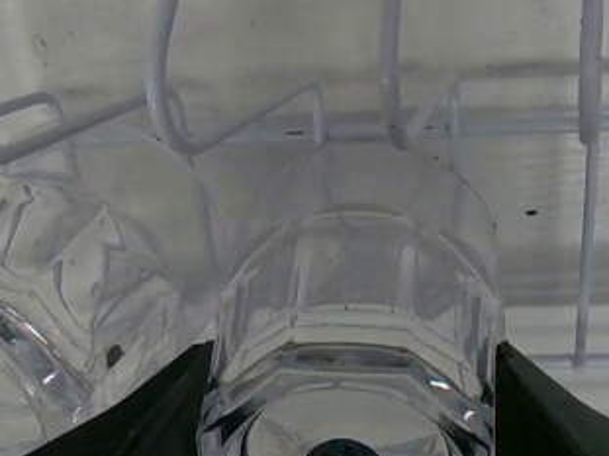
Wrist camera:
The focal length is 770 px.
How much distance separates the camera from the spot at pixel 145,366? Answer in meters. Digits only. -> 0.149
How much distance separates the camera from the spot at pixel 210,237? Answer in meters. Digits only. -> 0.212
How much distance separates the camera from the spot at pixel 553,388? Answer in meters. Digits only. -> 0.116
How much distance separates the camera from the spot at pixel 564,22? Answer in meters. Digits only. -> 0.177
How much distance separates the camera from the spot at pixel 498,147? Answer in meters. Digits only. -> 0.191
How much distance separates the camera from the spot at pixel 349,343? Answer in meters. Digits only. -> 0.119
